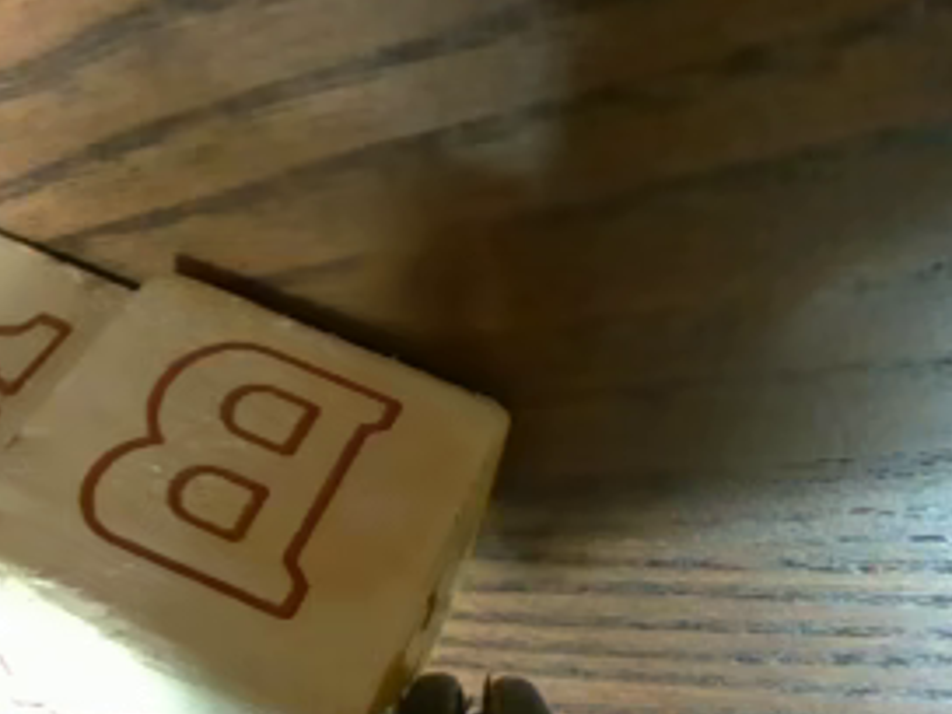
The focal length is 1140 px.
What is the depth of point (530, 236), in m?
0.08
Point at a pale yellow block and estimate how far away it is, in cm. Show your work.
Location: (201, 551)
Endpoints: (10, 452), (417, 655)
Size in the image = √((417 − 10)² + (655 − 452)²) = 455 px
Actual size ≈ 3.2 cm
Depth = focal length × actual size / size in the image = 1140 × 3.2 / 455 = 8.0 cm
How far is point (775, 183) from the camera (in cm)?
6.9
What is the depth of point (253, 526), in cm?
7.8
